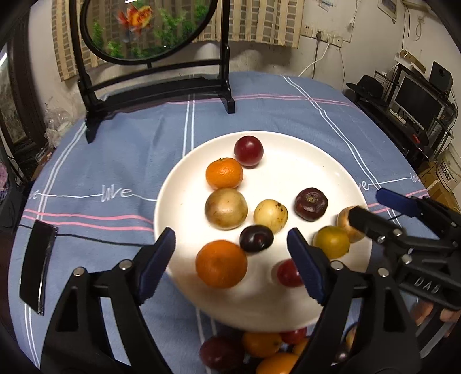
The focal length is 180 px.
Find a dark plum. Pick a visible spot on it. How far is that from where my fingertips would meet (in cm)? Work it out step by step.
Where the fingertips would meet: at (230, 228), depth: about 13.1 cm
Dark plum: at (256, 238), depth: about 15.0 cm
Forward = object depth - fingertip depth = 15.0 - 13.1 = 1.9 cm
Right of the fingertips: about 2.3 cm
Down from the fingertips: about 1.4 cm
Distance = sqrt(forward^2 + right^2 + down^2) = sqrt(1.9^2 + 2.3^2 + 1.4^2) = 3.3 cm
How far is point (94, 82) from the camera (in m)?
0.740
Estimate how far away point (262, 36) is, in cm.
63.0
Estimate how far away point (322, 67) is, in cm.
88.3
